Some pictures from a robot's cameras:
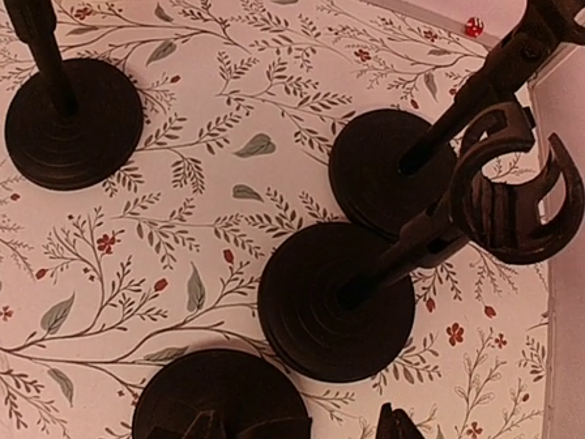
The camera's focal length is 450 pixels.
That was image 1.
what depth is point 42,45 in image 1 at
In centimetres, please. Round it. 21cm
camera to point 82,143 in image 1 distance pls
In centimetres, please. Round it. 29cm
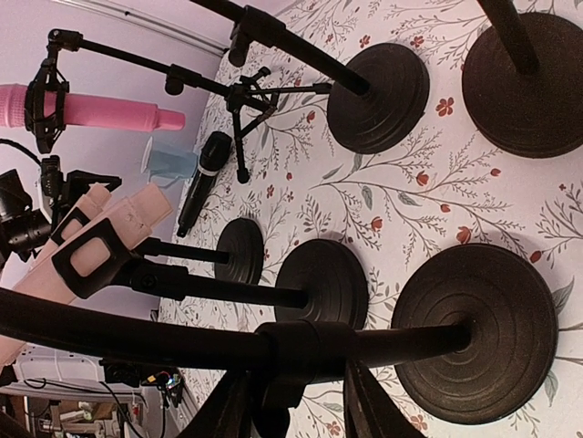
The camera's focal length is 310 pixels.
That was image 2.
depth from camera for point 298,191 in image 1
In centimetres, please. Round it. 33cm
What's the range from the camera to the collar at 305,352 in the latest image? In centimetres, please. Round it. 9cm
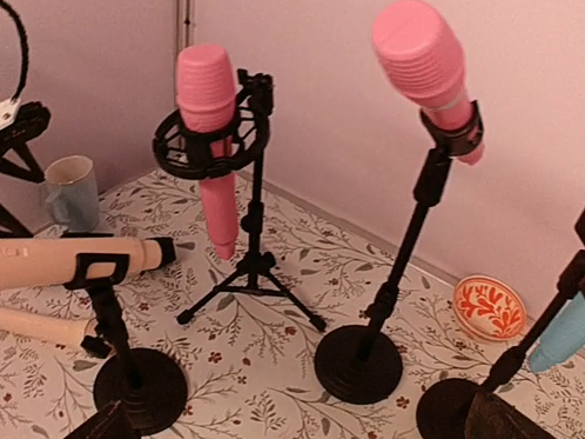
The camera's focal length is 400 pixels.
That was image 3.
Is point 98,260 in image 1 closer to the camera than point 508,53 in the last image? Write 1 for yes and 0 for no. 1
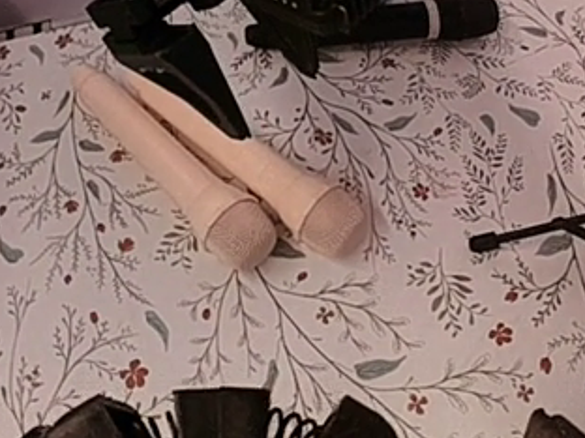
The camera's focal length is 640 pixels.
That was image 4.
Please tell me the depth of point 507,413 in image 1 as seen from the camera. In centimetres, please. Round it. 31cm
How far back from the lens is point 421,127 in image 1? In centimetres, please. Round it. 36cm
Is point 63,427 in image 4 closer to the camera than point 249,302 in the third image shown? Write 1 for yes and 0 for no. 1
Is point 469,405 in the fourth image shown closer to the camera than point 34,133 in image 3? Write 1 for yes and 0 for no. 0
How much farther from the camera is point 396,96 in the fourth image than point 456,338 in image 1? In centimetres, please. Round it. 22cm
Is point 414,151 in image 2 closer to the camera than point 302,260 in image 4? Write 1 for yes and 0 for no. 1
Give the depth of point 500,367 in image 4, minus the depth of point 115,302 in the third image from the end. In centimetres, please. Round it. -30cm
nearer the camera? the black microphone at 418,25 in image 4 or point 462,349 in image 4 Point 462,349 in image 4
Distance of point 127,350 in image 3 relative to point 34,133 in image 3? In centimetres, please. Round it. 22cm
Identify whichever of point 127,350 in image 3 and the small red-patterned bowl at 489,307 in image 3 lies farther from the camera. The small red-patterned bowl at 489,307 in image 3
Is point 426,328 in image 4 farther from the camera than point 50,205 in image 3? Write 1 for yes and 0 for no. 0
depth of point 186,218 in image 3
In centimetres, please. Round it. 67cm
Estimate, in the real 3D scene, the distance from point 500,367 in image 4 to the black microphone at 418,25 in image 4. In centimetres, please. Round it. 31cm
